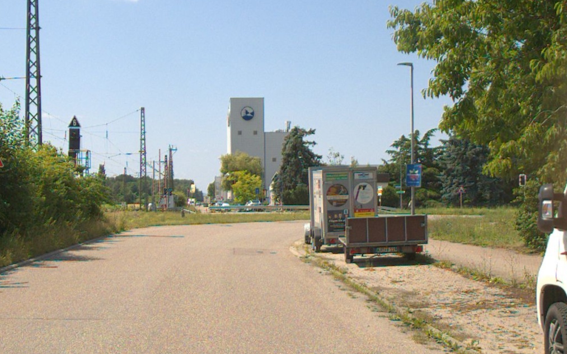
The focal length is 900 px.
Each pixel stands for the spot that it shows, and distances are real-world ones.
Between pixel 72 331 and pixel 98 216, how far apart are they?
29615 millimetres

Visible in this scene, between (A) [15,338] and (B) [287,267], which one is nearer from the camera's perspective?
(A) [15,338]

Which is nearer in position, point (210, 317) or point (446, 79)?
point (210, 317)

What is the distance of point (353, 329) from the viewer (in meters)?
10.8

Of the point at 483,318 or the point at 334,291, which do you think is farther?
the point at 334,291

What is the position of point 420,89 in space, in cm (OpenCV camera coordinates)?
(187, -114, 1247)

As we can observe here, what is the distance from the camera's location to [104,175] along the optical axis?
36565 millimetres

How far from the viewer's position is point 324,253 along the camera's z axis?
85.7 feet

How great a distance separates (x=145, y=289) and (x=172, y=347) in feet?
19.6

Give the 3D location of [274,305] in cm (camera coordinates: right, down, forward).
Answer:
(-13, 179, 1315)

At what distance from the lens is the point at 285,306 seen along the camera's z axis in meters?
13.0

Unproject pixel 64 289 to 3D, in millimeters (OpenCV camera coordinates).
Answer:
(-3674, 1794, 14932)

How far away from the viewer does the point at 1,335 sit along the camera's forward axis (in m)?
9.82

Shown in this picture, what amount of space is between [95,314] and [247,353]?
3.40 m

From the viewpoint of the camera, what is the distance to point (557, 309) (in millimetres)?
7511

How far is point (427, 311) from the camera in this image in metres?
12.4

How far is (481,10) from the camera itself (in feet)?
40.2

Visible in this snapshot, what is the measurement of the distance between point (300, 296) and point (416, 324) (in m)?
3.34

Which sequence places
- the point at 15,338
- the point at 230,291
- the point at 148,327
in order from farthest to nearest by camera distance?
the point at 230,291
the point at 148,327
the point at 15,338

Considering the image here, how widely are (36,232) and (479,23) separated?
49.9ft

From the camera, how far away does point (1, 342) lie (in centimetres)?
936

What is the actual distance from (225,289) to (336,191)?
11.7 m

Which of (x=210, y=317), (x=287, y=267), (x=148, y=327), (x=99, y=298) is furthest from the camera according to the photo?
(x=287, y=267)
